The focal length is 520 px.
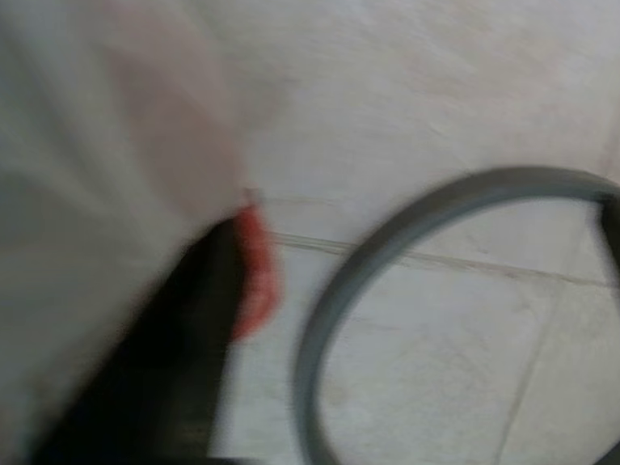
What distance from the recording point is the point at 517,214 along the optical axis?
0.257 m

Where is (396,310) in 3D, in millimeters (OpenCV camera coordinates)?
(46, 42, 275)

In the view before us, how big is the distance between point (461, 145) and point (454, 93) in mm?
25

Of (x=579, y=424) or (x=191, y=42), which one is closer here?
(x=191, y=42)

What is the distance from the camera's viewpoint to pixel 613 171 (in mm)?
250

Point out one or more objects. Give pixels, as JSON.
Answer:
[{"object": "grey ring", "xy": [373, 259]}]

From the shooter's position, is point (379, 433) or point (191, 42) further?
point (379, 433)

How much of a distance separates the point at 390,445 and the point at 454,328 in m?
0.086

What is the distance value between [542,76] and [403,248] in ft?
0.347

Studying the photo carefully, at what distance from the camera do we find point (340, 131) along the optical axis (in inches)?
9.27

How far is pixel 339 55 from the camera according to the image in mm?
223

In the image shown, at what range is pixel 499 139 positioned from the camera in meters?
0.240

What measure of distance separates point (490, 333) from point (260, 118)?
17.0 centimetres

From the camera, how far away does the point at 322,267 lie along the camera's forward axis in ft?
0.860

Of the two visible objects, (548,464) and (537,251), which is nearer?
(537,251)

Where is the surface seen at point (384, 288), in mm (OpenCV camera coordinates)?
(38, 29, 269)

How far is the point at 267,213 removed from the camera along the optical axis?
0.819 feet

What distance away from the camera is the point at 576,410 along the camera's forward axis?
311 mm
